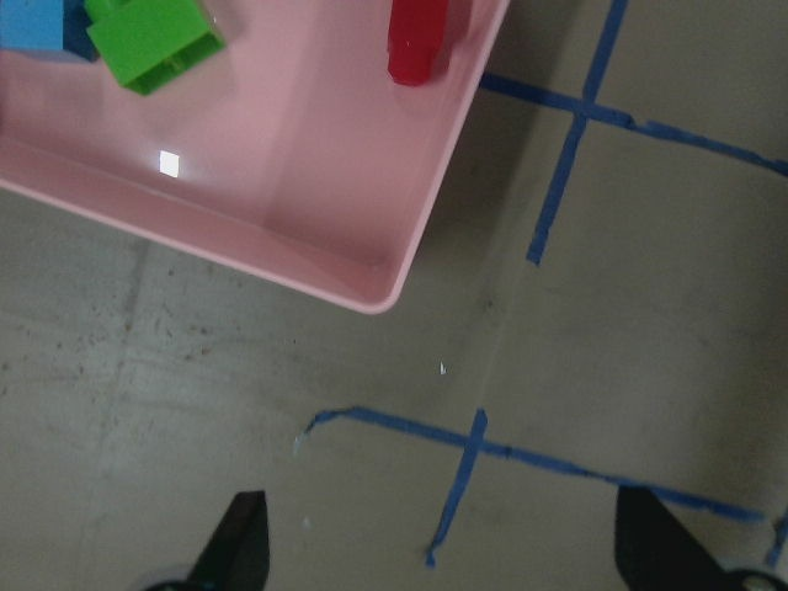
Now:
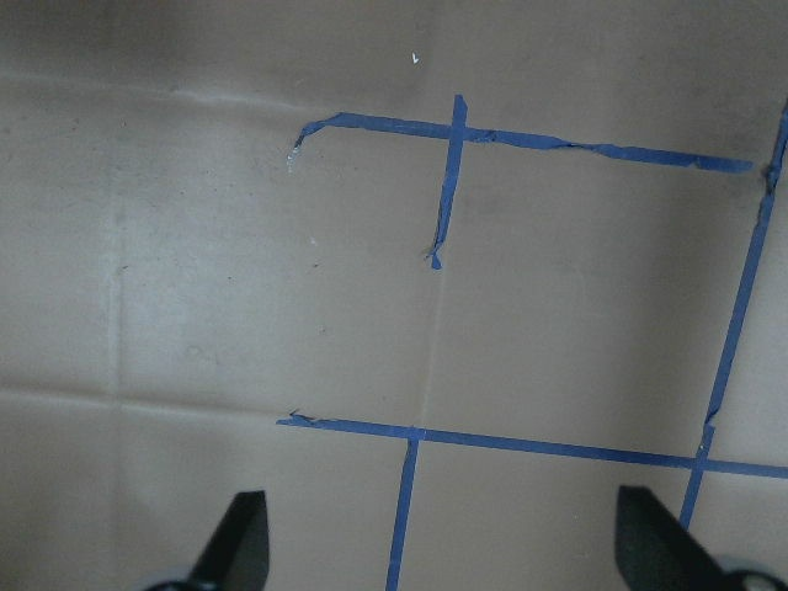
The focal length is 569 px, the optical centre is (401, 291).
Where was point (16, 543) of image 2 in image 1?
out of view
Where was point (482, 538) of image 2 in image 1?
out of view
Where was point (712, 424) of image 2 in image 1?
out of view
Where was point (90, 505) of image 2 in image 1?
out of view
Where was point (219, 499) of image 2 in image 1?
out of view
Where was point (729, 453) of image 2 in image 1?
out of view
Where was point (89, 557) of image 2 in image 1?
out of view
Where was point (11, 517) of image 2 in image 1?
out of view
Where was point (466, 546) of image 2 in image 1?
out of view
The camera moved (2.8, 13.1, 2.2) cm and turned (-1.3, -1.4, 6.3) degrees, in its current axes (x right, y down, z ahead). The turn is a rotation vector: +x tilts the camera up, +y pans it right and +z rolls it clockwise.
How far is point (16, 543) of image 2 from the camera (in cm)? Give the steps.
Match in image 1: out of view, so can't triangulate
Depth ≈ 49.6 cm
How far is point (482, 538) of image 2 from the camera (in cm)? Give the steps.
Match in image 1: out of view, so can't triangulate
Depth ≈ 49.5 cm
